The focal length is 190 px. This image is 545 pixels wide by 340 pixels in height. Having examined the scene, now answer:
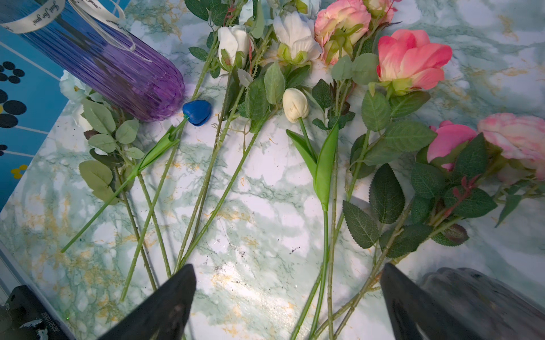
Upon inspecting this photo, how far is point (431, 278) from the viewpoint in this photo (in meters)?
0.200

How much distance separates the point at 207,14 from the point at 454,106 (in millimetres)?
403

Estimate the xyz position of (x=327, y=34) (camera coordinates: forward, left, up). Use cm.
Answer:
(25.4, -5.9, 16.5)

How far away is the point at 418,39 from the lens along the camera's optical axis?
8.48 inches

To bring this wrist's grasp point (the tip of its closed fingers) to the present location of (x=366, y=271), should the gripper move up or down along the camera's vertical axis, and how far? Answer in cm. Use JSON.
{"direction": "down", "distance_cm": 6.8}

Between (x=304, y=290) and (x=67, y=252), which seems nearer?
(x=304, y=290)

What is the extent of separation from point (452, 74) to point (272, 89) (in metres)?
0.244

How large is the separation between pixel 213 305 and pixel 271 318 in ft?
0.266

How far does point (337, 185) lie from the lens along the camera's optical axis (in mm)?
257

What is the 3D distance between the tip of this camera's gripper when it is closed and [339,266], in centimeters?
17.1

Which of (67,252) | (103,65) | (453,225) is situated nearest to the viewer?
(453,225)

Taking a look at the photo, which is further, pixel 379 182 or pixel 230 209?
pixel 230 209

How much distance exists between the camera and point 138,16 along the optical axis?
401 millimetres

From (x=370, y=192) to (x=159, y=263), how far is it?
0.314 meters

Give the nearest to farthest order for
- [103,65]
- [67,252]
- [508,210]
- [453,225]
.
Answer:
[508,210], [453,225], [103,65], [67,252]

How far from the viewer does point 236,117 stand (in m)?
0.283

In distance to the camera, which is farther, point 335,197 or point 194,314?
point 194,314

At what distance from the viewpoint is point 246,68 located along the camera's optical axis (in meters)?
0.288

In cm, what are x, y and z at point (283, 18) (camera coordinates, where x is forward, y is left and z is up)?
(25.9, 0.0, 18.8)

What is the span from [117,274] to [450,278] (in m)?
0.435

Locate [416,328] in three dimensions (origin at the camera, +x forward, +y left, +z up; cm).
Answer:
(6.9, -4.8, -5.5)

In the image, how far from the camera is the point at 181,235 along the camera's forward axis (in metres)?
0.284

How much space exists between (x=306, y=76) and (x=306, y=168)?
13.8 cm

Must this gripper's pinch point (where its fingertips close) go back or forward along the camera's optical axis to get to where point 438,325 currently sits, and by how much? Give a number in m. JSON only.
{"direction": "back", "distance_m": 0.036}

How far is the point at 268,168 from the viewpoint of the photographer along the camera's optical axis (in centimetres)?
28.0

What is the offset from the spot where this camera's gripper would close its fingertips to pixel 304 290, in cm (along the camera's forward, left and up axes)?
(14.3, -2.6, -9.5)

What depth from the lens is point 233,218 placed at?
27.4 cm
